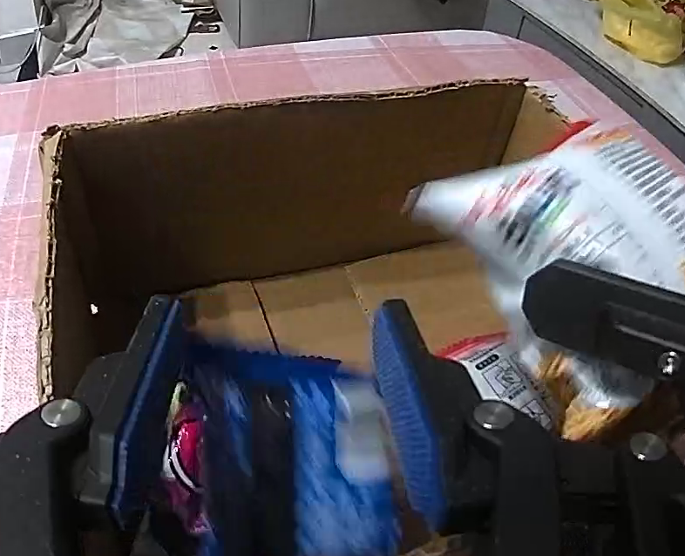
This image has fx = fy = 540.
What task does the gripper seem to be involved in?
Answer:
It seems to be moving packaged snacks into or out of a box.
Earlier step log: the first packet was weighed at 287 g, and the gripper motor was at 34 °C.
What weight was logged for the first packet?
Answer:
The first packet was logged at 287 g.
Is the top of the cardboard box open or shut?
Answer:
Open
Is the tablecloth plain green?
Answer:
No, it isn't.
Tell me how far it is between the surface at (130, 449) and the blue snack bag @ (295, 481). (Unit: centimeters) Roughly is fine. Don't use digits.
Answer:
Six centimetres
